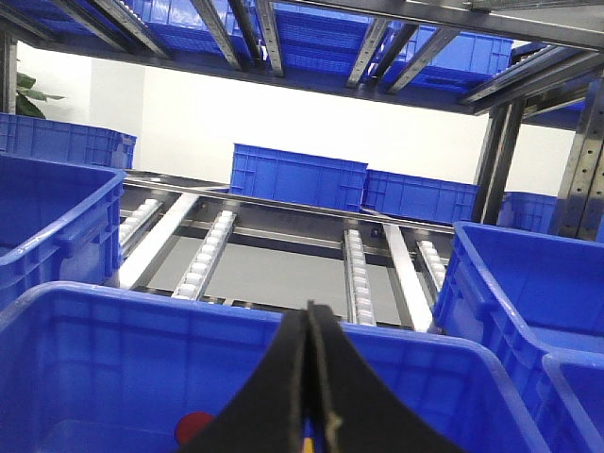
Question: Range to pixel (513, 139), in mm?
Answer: Around 1595 millimeters.

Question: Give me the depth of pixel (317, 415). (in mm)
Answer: Its depth is about 93 millimeters.

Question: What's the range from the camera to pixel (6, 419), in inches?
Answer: Estimated at 14.8 inches.

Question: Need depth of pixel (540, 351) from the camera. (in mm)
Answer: The camera is 432 millimeters from pixel (540, 351).

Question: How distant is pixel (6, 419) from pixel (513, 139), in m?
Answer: They're about 1.607 meters apart.

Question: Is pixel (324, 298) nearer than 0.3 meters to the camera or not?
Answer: no

